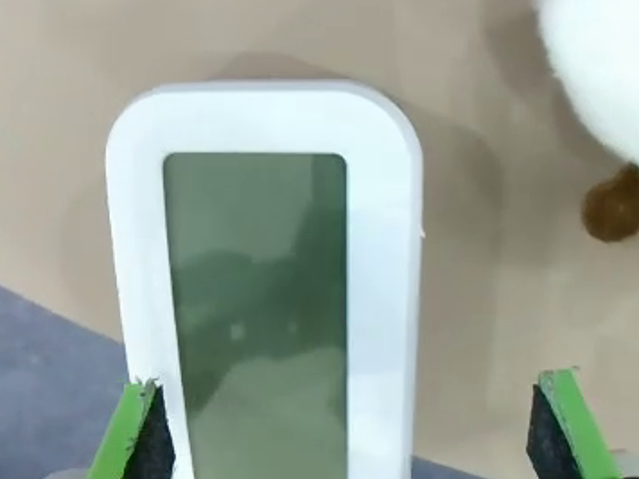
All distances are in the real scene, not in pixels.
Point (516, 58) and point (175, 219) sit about 9.9 cm from each other.
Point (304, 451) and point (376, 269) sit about 5.0 cm from each other.
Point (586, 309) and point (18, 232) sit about 17.8 cm from each other.
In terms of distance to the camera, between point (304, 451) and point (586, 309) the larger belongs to point (586, 309).
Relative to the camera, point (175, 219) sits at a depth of 13.8 cm.
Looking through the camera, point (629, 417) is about 19.5 cm away.
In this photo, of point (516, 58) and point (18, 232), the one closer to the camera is point (516, 58).
